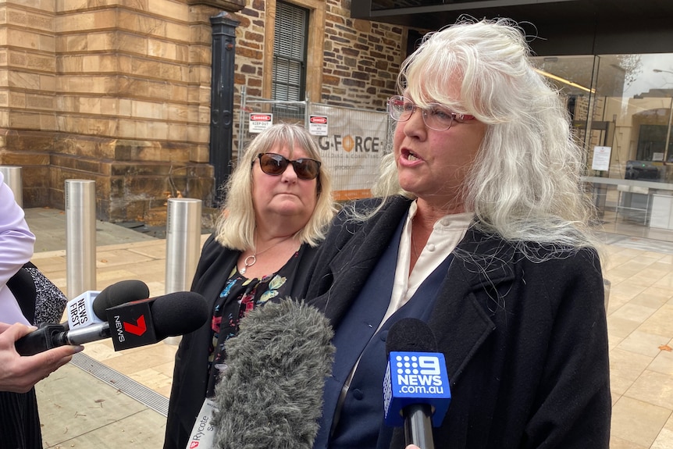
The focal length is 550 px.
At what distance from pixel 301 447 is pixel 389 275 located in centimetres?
59

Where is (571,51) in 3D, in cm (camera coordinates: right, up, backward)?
(548, 403, -1292)

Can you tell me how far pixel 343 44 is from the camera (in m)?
14.8

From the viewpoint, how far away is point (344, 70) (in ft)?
49.0

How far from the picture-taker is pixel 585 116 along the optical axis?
1275 centimetres

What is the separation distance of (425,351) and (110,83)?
33.2ft

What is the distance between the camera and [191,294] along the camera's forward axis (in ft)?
5.75

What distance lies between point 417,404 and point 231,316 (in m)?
1.53

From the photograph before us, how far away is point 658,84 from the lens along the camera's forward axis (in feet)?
39.1

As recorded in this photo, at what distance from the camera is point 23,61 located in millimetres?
10508

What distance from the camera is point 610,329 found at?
597cm

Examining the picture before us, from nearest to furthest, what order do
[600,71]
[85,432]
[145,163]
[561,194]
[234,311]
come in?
[561,194]
[234,311]
[85,432]
[145,163]
[600,71]

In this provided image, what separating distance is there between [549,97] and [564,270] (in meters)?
0.57

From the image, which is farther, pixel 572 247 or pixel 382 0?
pixel 382 0

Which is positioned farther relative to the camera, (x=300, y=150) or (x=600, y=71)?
(x=600, y=71)

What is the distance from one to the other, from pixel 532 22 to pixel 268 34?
6217 mm

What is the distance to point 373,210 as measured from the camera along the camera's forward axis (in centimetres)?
206

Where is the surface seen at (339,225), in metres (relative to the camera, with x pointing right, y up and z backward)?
(0.01, 0.00, -2.12)

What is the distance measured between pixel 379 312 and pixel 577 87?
12791 mm

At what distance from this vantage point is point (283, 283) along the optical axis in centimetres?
249

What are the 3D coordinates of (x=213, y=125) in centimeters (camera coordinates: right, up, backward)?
(-246, 199, -1109)

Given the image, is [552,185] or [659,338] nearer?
[552,185]

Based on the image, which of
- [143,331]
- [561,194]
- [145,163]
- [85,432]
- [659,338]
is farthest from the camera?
[145,163]
